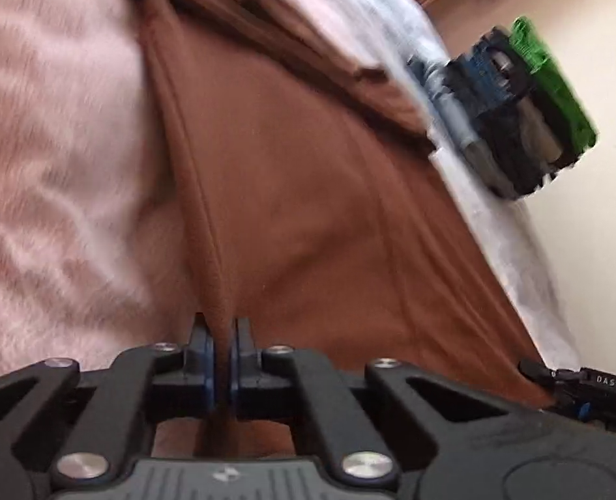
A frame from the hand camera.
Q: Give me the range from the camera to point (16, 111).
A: approximately 162 millimetres
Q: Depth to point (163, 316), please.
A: approximately 188 millimetres
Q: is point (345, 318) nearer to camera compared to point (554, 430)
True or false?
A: false
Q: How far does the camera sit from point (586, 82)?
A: approximately 1790 millimetres
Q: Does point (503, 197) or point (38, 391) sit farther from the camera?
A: point (503, 197)
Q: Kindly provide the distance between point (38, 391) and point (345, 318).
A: approximately 227 millimetres
